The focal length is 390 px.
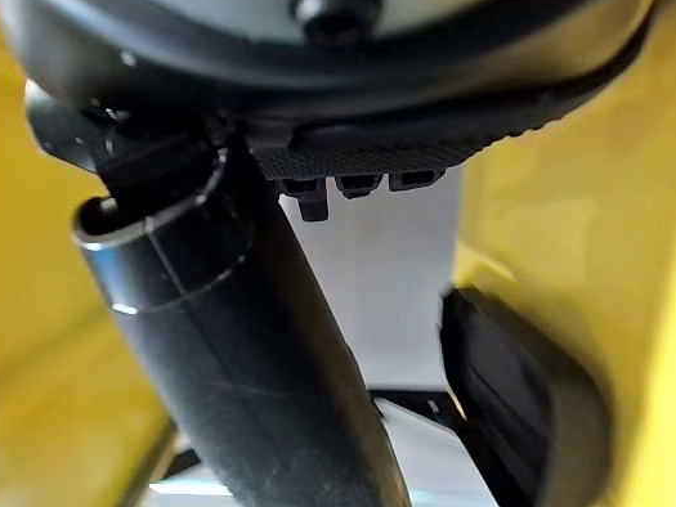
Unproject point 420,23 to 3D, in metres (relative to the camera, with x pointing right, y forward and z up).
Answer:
(0.009, 0.047, 0.026)

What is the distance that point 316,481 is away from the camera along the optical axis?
2.55 inches

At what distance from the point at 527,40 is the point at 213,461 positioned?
0.245 feet

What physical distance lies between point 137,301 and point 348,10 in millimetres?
45

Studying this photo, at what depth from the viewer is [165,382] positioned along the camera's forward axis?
58 millimetres

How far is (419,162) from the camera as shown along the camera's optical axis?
0.08 meters

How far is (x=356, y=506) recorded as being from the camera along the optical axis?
2.71 inches

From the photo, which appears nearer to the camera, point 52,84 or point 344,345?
point 52,84

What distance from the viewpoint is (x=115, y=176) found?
0.05m

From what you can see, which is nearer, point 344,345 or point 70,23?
point 70,23

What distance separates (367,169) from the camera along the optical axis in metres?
0.08

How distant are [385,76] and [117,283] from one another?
45mm

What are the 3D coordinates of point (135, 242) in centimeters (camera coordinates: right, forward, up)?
(-2.7, 5.0, 0.1)

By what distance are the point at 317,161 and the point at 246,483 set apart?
0.06m

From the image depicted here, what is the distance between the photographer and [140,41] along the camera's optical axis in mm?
44

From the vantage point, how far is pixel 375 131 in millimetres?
62

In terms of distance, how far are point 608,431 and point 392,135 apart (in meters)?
0.27

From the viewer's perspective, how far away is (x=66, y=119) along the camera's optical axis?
0.05m

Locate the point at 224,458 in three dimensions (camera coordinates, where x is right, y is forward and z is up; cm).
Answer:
(-1.8, 6.1, -3.3)

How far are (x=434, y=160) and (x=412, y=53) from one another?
0.03m
